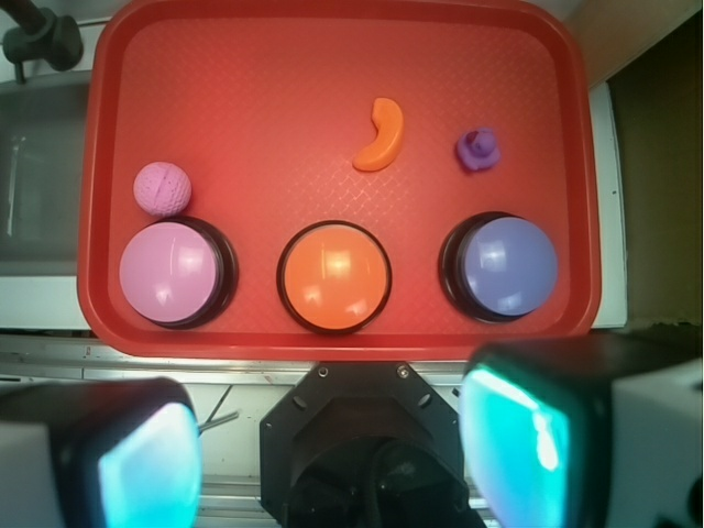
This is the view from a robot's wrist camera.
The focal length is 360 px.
<question>Of the red tray at (331, 66) and the pink ball at (163, 187), which has the smaller depth?</question>
<answer>The pink ball.</answer>
<question>Of the spot at (244, 150) and the pink button at (171, 272), which has the smaller depth?</question>
<answer>The pink button at (171, 272).</answer>
<question>Work out how far the small purple duck at (479, 150) is from the red tray at (331, 66). Use cm.</question>
<answer>Roughly 13.8 cm.</answer>
<question>Estimate depth: the blue-purple button at (505, 267). Use cm.</question>
<answer>Roughly 25.6 cm.</answer>
<question>Find the real distance, not the image one, between the pink ball at (163, 187) and the pink button at (171, 272). Use cm.</question>
<answer>Roughly 5.9 cm.</answer>
